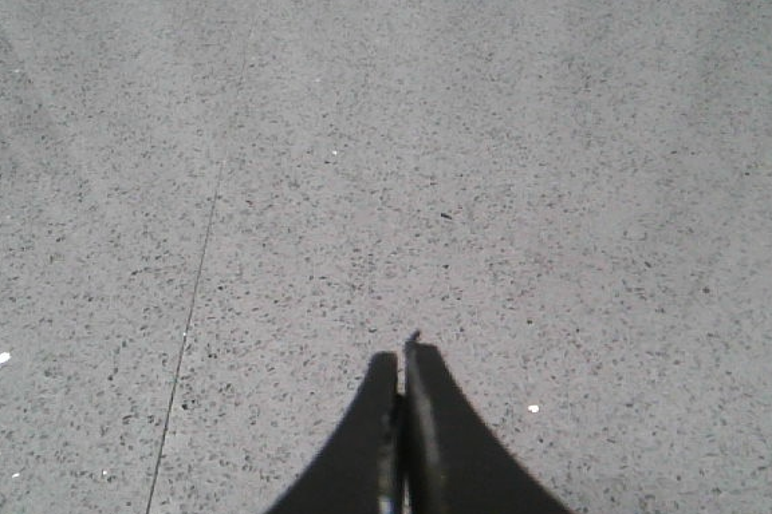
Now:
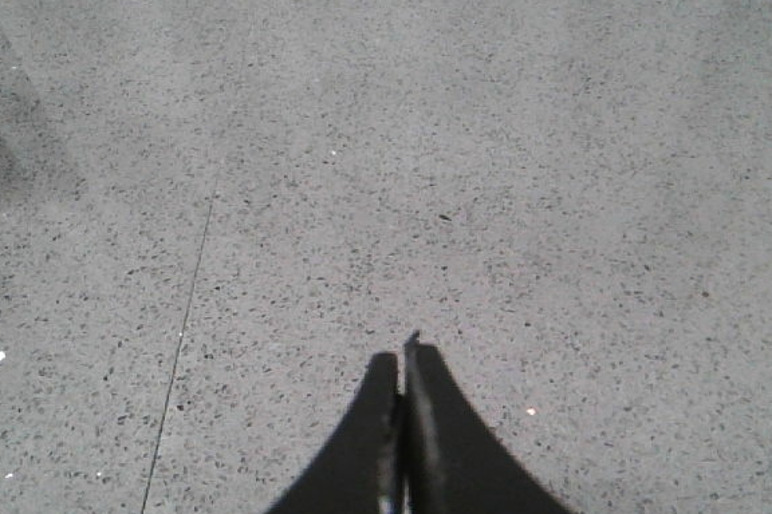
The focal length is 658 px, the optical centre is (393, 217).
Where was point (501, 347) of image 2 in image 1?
[503, 344]
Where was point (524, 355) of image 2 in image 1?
[526, 352]
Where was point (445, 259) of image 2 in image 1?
[447, 257]
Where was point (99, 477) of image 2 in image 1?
[105, 476]
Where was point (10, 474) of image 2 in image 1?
[16, 474]
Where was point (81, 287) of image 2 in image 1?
[85, 287]
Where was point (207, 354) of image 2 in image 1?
[210, 353]
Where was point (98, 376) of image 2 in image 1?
[103, 376]
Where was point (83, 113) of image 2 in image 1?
[86, 115]
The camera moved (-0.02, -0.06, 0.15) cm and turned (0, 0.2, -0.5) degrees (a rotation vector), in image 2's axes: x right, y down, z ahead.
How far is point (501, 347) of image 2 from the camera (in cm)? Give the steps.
In image 1: (503, 344)
Lens distortion: small
With the camera's turn undone = (503, 344) rotated by (0, -0.2, 0.5) degrees = (500, 345)
Disparity in y = 345 − 347 = -2 px, too small to triangulate
Depth ≈ 28.6 cm
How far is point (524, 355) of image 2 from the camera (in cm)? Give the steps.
In image 1: (526, 352)
Lens distortion: small
With the camera's turn undone = (526, 352) rotated by (0, -0.2, 0.5) degrees = (522, 353)
Disparity in x = 522 − 524 = -2 px, too small to triangulate
Depth ≈ 28.3 cm
